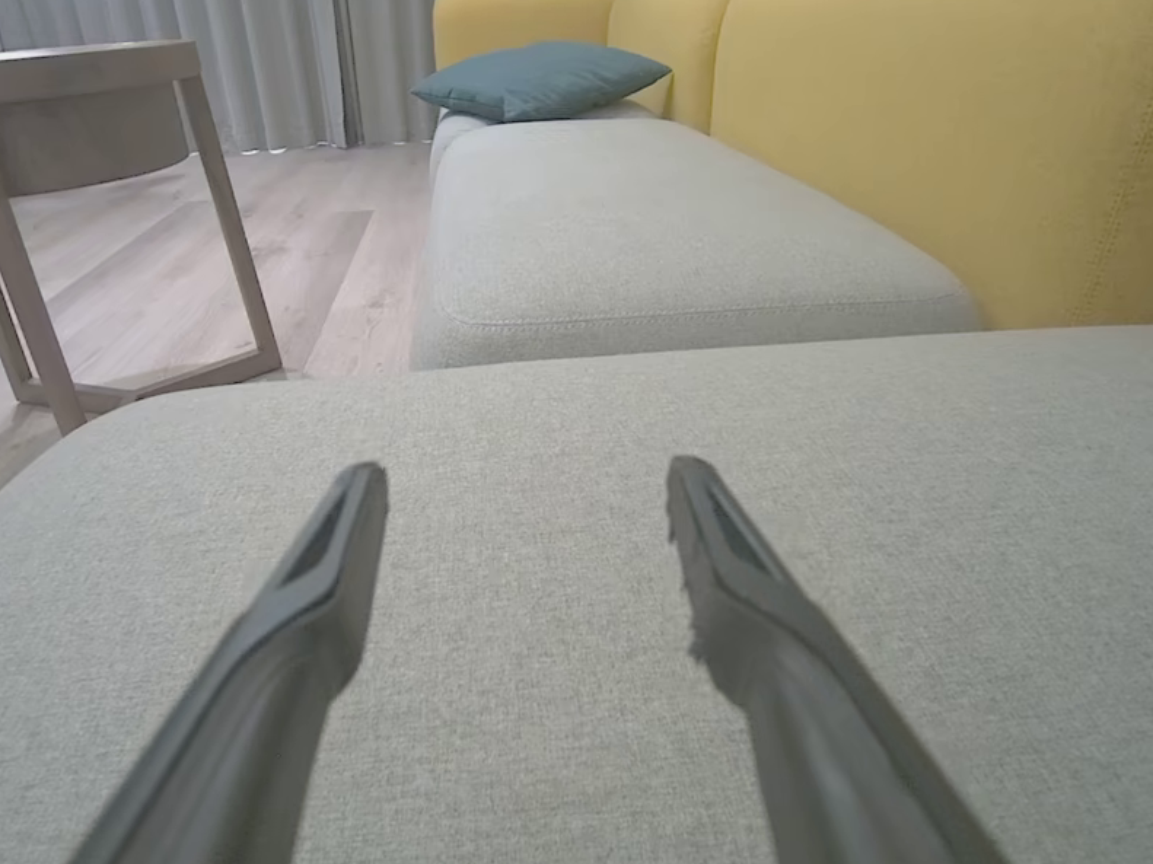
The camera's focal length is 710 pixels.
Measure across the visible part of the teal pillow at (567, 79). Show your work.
Actual size ≈ 66.2 cm
Edge pixels: (411, 90), (670, 72)
Apparent size = √((670 − 411)² + (90 − 72)²) = 260 px
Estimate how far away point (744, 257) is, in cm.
71.5
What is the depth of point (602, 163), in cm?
107.2
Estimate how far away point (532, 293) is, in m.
0.678
